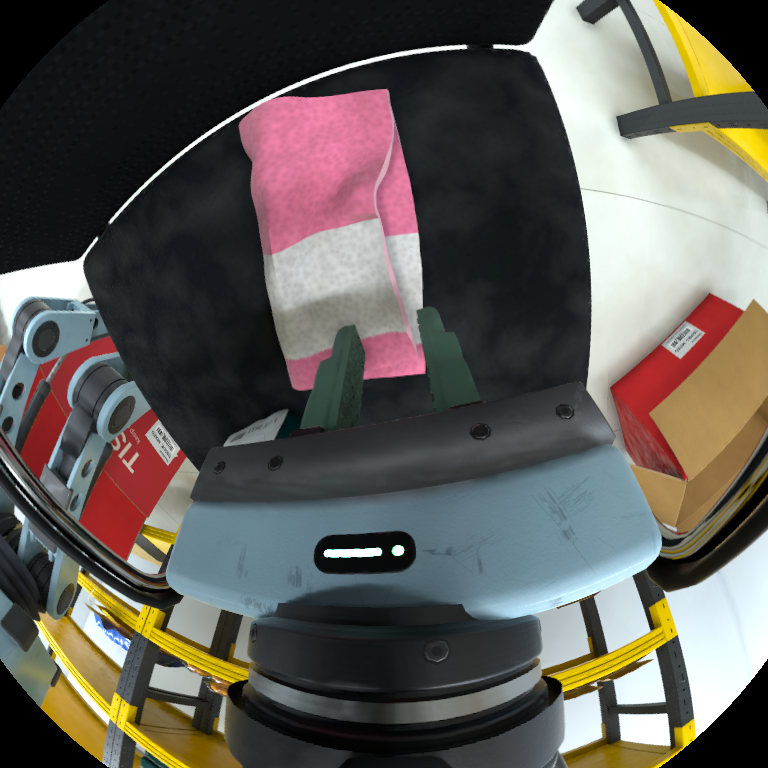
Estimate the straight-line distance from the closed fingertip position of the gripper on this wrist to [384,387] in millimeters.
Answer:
74

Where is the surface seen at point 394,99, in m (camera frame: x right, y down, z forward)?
(0.006, -0.171, 0.110)

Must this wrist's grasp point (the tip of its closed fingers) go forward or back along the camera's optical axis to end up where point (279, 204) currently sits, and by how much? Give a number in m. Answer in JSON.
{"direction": "back", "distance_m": 0.026}

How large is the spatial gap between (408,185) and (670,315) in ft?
3.34

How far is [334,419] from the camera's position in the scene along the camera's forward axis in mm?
94

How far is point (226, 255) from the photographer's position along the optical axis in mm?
166

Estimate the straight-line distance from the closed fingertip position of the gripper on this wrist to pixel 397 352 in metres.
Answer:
0.04

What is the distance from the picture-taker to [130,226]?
145 millimetres

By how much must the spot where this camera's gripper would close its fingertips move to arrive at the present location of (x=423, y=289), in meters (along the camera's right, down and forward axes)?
(0.023, -0.034, 0.027)

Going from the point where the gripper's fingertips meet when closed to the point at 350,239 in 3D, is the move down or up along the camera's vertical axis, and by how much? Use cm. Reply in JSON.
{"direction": "up", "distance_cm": 5.8}

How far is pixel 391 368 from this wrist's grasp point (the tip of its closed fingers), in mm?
55

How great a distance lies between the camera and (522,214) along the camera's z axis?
14.4 centimetres

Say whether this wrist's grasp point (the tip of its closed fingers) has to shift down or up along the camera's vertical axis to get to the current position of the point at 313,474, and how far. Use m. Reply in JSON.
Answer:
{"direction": "down", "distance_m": 0.048}

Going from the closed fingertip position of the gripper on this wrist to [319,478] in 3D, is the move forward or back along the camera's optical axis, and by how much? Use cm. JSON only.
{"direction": "back", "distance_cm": 9.0}

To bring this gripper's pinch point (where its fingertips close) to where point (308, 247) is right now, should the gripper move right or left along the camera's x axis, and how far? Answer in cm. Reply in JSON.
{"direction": "left", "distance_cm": 4.9}

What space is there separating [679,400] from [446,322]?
75.8 centimetres

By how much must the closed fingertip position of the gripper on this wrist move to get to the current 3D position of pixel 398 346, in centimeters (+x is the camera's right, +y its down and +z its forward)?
(0.7, 0.3, 3.7)

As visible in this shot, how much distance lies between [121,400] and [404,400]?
37.4 centimetres

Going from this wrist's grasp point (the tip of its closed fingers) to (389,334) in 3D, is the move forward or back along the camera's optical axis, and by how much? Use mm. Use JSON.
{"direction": "forward", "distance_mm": 33}

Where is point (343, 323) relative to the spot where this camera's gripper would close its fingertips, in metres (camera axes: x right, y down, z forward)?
(-0.030, -0.012, 0.032)
